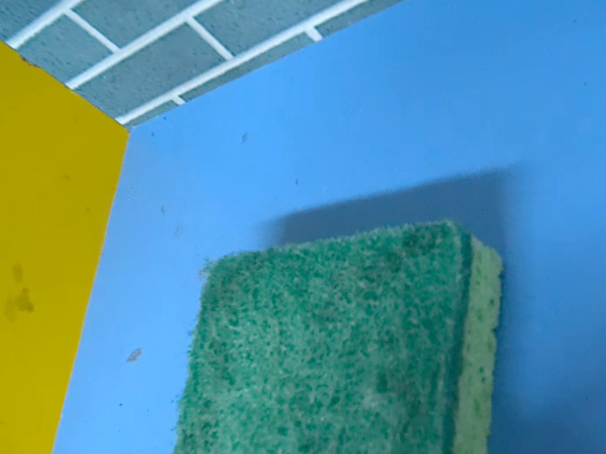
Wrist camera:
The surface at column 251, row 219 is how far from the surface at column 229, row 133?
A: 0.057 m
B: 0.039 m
B
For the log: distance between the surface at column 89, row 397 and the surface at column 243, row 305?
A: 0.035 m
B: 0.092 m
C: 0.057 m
B
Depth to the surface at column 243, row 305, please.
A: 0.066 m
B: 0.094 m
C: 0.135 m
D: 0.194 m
C
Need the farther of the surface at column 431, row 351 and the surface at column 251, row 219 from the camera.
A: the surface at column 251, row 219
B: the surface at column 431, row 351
A
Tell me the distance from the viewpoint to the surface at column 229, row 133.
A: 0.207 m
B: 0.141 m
A
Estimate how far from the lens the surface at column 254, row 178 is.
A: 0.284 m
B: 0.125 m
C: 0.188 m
C
